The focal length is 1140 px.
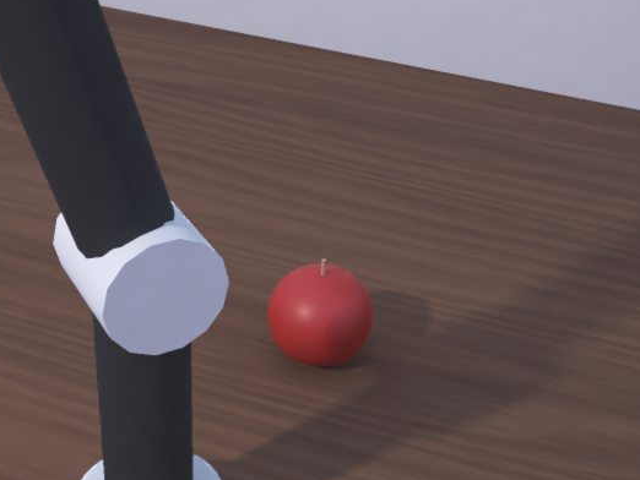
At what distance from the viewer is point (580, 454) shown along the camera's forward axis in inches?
24.60

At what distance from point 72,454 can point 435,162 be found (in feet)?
1.373

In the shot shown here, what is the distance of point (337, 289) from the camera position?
653 mm

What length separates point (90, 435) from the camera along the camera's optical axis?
0.619 meters

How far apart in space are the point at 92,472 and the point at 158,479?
53 millimetres

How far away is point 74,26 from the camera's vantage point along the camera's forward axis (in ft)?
1.265

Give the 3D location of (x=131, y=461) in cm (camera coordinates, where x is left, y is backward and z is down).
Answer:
(8.3, -50.1, 9.7)

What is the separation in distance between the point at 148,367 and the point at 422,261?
344 mm

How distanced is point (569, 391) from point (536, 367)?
0.027 metres

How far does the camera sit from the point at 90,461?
0.602 m

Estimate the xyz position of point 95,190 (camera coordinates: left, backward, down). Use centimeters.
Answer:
(8.3, -42.1, -1.8)

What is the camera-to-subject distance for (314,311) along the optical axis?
0.646 meters

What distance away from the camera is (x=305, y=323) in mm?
647

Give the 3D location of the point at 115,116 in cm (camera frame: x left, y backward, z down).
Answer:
(7.3, -41.1, -4.4)

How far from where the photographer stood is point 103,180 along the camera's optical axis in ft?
1.376

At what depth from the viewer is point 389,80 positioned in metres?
1.045
